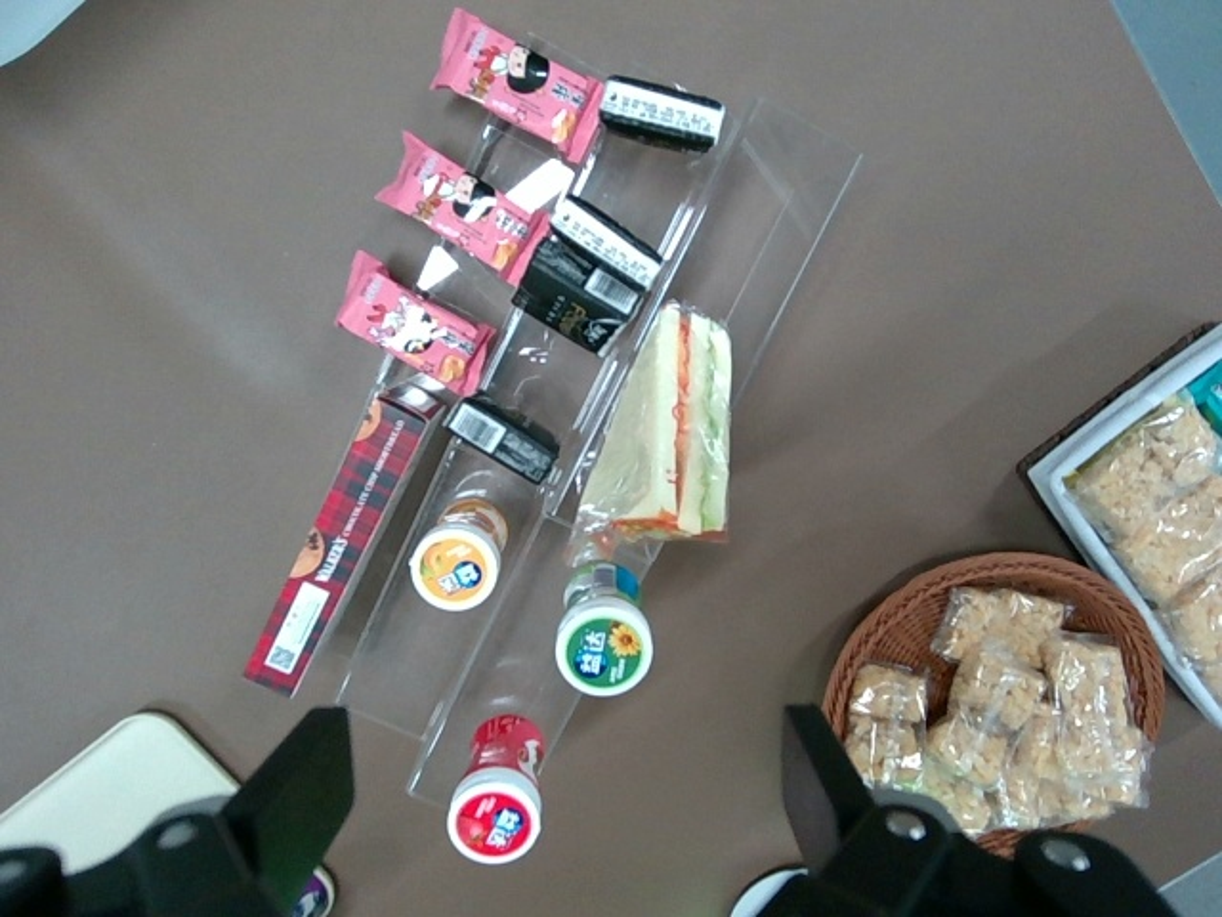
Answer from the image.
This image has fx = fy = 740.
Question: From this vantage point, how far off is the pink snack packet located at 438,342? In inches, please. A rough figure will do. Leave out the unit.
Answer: 21

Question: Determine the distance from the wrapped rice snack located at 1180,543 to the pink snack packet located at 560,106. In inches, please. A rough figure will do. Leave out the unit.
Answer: 23

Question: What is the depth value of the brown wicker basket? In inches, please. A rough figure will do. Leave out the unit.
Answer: 25

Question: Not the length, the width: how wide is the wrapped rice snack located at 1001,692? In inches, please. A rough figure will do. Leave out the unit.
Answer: 3

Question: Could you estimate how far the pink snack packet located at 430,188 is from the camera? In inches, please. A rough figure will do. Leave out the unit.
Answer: 20

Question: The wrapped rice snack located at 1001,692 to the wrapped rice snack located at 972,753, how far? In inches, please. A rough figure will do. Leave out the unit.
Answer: 2

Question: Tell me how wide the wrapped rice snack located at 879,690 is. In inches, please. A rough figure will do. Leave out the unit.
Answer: 2

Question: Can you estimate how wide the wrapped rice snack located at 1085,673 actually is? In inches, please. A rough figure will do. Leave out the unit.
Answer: 3

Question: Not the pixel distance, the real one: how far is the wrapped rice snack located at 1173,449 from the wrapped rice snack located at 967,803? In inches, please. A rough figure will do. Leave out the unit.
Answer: 13

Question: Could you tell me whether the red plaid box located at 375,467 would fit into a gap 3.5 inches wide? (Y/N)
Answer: Y

